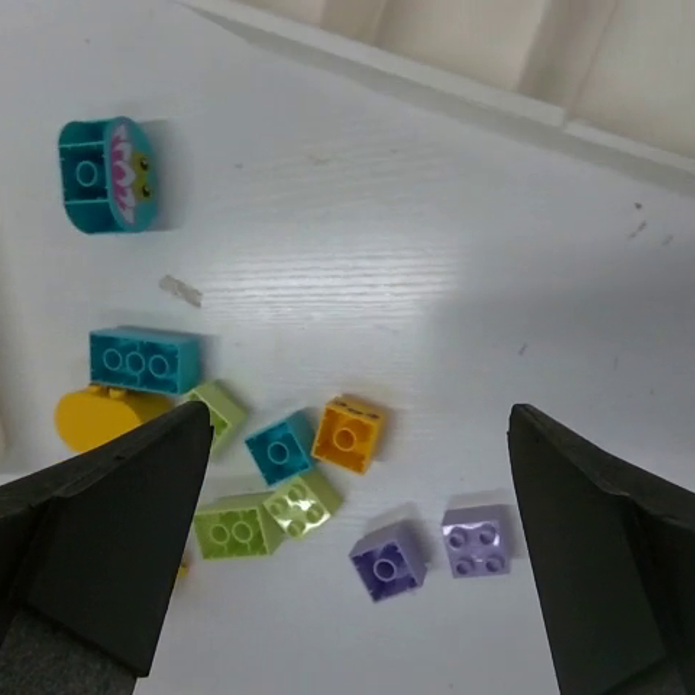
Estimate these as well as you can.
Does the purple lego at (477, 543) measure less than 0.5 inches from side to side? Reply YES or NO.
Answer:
NO.
